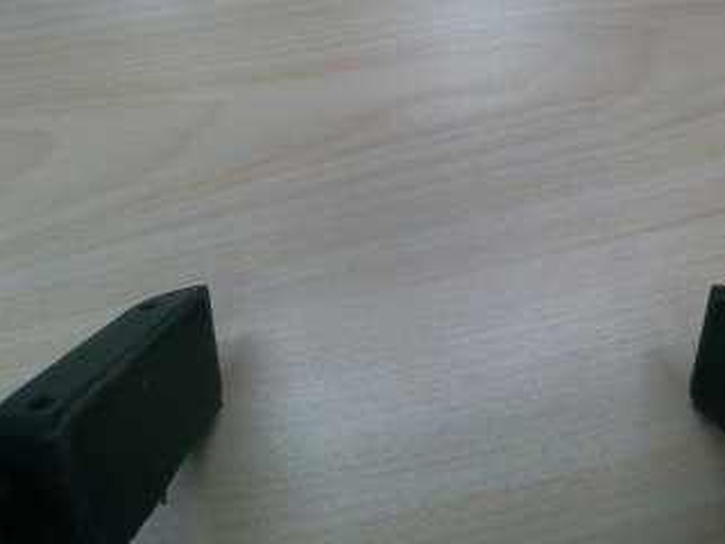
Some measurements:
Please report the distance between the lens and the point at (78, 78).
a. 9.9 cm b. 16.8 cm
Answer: b
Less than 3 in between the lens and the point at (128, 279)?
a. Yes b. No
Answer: b
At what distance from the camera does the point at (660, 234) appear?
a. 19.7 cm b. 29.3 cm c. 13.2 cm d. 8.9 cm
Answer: c
